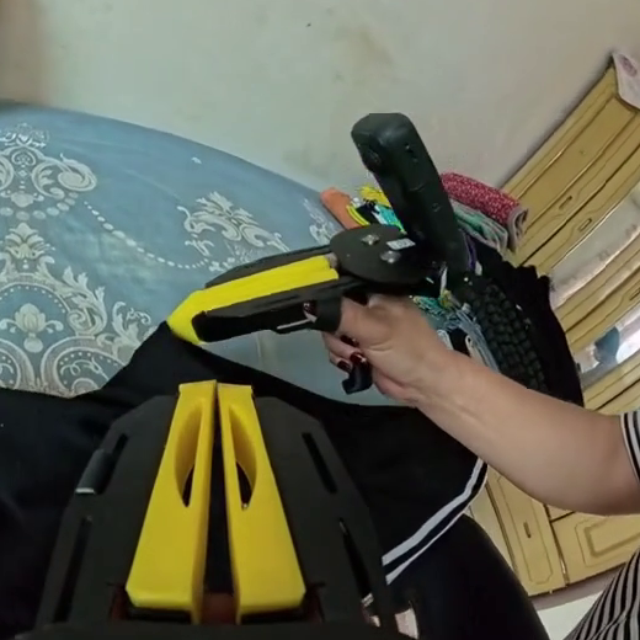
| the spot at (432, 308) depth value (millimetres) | 1232 |
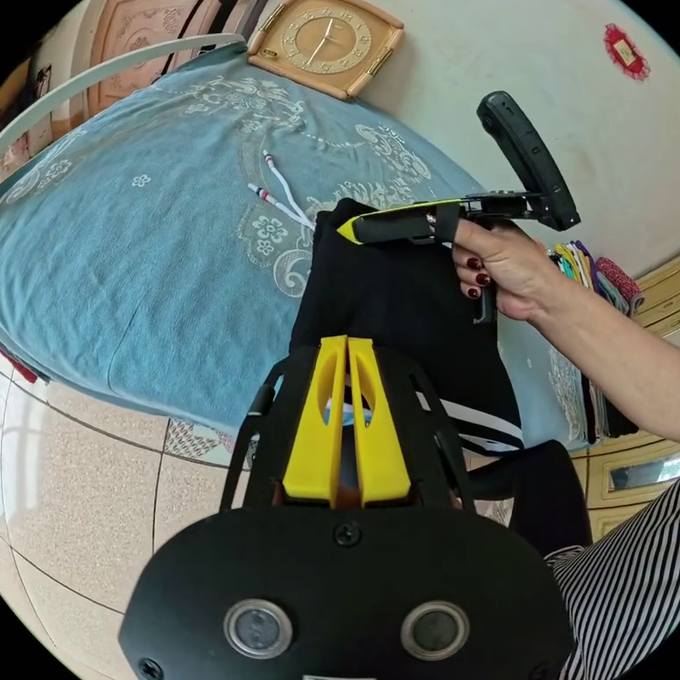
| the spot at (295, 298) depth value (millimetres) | 285 |
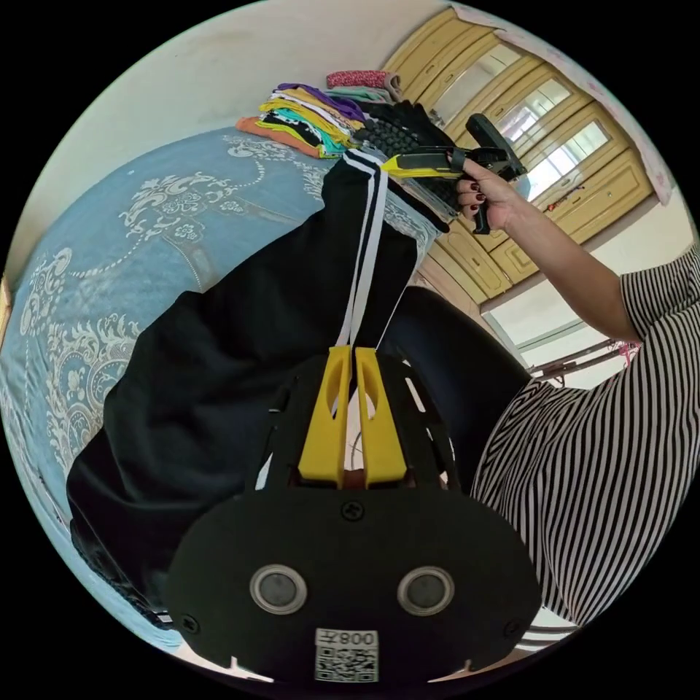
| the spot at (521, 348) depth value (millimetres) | 2032 |
